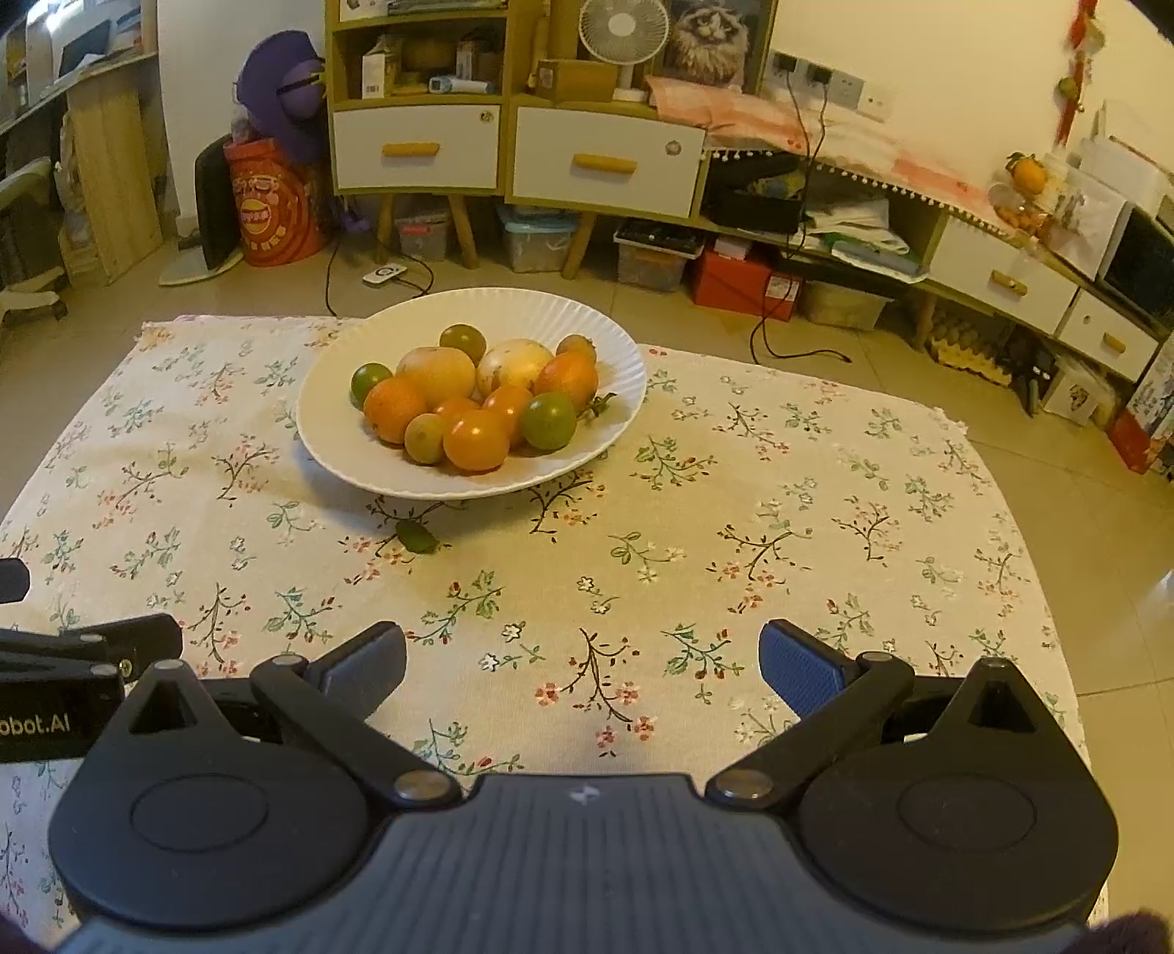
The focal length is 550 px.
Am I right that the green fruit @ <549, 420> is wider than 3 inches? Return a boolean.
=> False
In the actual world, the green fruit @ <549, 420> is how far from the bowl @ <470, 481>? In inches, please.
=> 2.0
